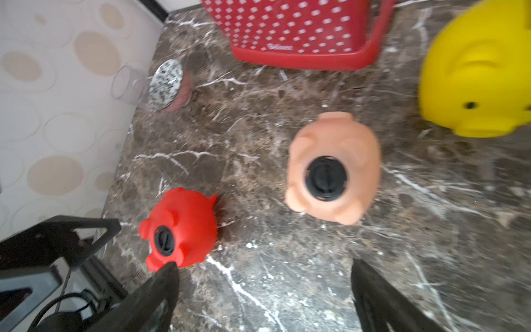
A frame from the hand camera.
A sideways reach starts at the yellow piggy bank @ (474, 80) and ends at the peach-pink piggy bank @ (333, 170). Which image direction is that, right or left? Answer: left
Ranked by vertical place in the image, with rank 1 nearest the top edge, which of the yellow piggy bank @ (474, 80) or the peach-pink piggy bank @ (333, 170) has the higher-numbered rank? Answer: the peach-pink piggy bank
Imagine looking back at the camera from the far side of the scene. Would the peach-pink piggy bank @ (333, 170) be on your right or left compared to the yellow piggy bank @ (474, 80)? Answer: right
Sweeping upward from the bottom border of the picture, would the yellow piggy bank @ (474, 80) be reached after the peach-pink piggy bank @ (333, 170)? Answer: yes
